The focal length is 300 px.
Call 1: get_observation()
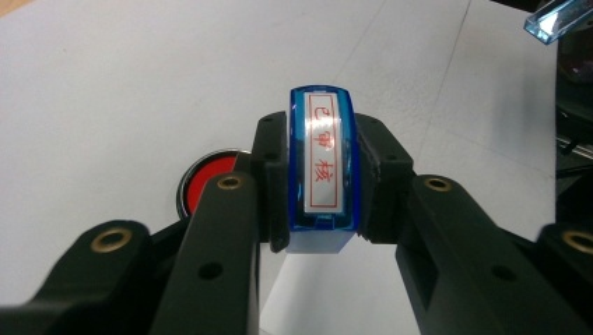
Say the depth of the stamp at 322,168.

10 centimeters or so.

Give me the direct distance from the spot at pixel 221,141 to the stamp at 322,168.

roughly 15 centimeters

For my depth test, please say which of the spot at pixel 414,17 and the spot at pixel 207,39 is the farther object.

The spot at pixel 414,17 is further.

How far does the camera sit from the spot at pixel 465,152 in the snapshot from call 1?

I'd say 25 centimeters.

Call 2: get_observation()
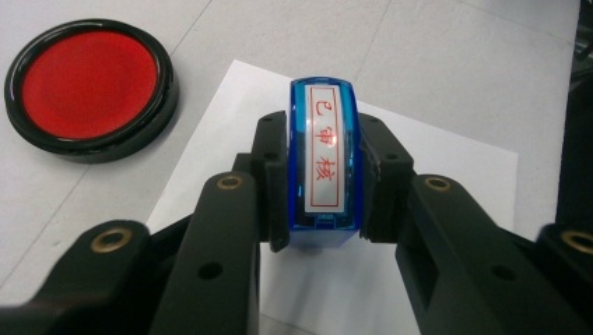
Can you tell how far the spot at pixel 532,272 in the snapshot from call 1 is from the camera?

5 centimeters.

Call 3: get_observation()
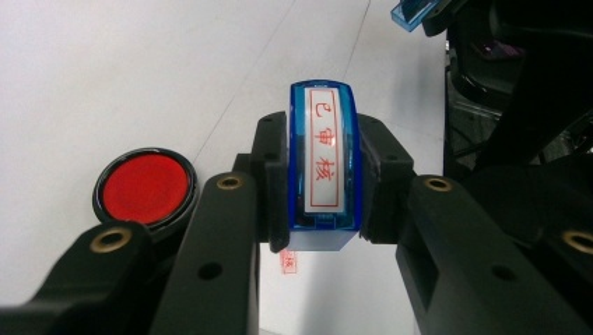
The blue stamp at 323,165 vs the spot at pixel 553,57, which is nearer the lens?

The closer one is the blue stamp at 323,165.

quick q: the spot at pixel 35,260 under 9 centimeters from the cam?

No

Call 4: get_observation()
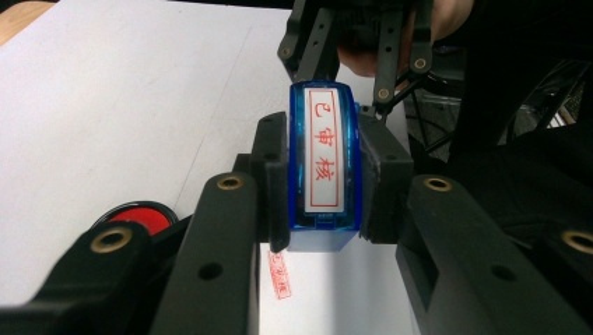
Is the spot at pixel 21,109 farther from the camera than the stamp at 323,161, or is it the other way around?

The spot at pixel 21,109.

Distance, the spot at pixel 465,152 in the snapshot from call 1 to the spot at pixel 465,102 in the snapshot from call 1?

About 6 centimeters apart.

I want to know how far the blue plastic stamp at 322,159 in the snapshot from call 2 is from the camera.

I'd estimate 9 centimeters.

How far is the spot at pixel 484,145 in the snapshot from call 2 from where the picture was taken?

Approximately 15 centimeters.

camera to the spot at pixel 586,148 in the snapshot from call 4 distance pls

27 centimeters, roughly.

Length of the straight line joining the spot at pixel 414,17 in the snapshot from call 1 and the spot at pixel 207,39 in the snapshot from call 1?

My estimate is 23 centimeters.

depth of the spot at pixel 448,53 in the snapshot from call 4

Approximately 78 centimeters.

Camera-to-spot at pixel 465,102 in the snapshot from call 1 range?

Roughly 28 centimeters.

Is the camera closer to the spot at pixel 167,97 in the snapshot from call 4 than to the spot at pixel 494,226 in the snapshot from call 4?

No

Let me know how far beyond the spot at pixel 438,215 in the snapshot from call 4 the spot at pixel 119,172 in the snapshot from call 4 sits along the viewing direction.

20 centimeters behind.

